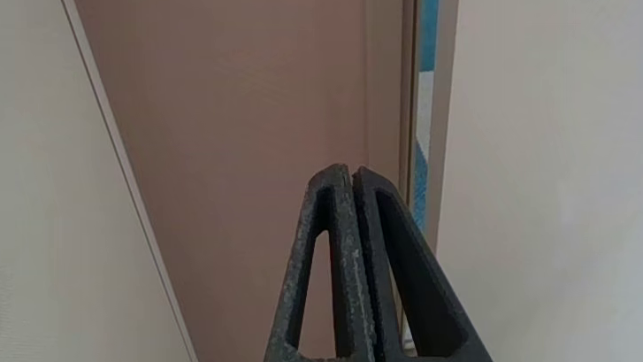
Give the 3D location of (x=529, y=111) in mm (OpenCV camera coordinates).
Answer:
(186, -62, 532)

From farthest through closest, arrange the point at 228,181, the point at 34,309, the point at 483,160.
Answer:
the point at 228,181 → the point at 483,160 → the point at 34,309

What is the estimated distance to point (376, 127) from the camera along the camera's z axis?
0.635 m

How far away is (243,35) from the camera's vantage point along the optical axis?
55.0cm

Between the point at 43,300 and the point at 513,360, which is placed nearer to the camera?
the point at 43,300

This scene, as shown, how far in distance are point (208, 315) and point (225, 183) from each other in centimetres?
24.4

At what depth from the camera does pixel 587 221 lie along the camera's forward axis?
2.088ft

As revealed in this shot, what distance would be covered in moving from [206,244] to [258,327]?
0.613 feet

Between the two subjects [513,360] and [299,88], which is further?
[513,360]

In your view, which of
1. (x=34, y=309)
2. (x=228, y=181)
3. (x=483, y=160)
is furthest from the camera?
(x=228, y=181)

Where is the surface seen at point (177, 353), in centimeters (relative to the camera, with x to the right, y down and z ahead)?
(-15.7, 18.7, 62.1)

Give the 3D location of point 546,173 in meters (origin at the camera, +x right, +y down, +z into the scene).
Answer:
(0.221, -0.008, 0.583)

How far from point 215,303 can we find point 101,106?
400mm

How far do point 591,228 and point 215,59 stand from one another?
0.440 metres

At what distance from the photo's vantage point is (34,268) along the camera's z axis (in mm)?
318

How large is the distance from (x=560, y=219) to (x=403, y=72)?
0.232m

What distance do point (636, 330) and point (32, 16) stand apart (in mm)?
811

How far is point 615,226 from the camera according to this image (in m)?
0.648

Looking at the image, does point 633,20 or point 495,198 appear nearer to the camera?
point 633,20

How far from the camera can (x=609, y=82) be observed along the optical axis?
52.4 cm

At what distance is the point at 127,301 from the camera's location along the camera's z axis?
477 mm

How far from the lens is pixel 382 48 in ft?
1.877

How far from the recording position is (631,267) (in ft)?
2.309
